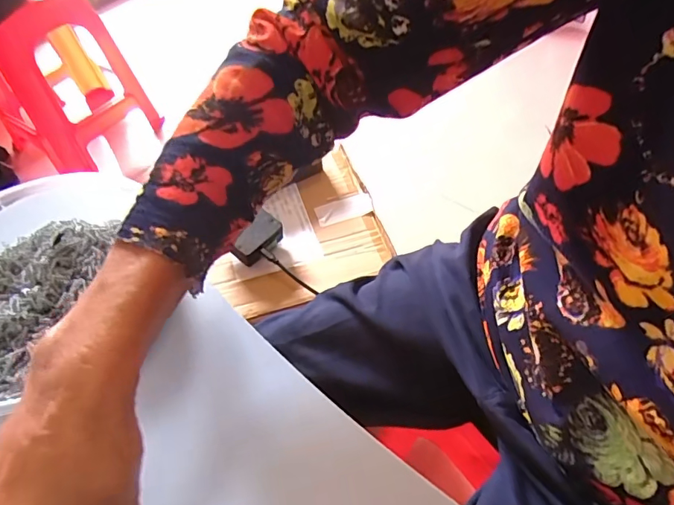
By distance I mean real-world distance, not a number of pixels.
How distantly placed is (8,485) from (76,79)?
1974 mm

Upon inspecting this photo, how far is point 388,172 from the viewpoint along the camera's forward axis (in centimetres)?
57.7

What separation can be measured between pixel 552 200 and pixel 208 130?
0.206 m

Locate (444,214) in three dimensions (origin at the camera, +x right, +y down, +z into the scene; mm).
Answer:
(141, -49, 607)

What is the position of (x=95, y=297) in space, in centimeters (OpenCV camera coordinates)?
(-10.7, 2.0, 21.0)

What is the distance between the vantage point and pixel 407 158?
566mm

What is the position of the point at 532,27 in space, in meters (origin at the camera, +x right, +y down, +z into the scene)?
(0.108, -0.124, 0.257)

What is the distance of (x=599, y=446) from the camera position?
31.9 cm

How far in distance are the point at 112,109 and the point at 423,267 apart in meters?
1.408

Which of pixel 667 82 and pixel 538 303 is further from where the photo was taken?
pixel 538 303

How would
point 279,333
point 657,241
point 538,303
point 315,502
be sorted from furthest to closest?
point 279,333 → point 538,303 → point 315,502 → point 657,241

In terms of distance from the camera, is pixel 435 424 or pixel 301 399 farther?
pixel 435 424

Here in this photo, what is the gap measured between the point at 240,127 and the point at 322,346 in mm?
338

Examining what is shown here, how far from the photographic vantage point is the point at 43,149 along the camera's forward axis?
154.0 cm

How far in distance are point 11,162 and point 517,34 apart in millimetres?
1857

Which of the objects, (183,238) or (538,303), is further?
(538,303)

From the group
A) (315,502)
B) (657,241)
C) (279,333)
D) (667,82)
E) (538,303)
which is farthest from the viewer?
(279,333)

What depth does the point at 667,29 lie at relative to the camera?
0.190 meters

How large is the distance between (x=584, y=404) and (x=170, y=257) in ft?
0.963

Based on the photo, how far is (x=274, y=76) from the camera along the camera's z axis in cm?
25.2

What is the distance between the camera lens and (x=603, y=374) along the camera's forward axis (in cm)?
29.1

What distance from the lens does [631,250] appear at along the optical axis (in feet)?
0.796

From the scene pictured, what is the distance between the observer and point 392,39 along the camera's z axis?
0.247 metres
